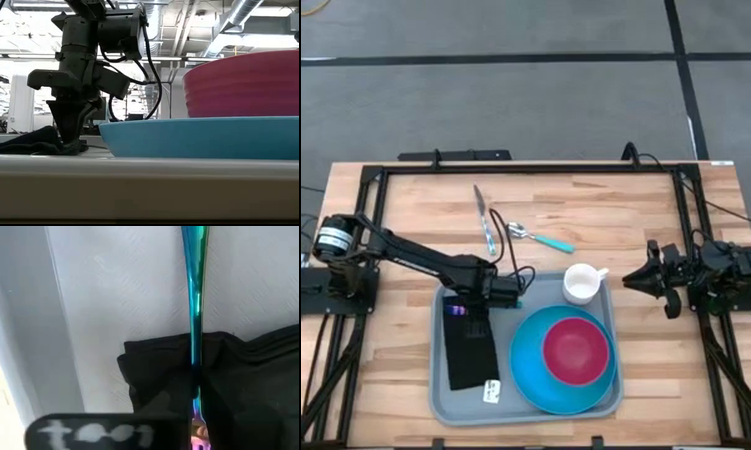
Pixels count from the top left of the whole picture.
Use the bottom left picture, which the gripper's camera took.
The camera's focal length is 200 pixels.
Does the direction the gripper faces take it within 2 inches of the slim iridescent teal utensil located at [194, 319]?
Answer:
yes
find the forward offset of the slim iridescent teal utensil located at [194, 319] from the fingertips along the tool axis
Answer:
0.008 metres
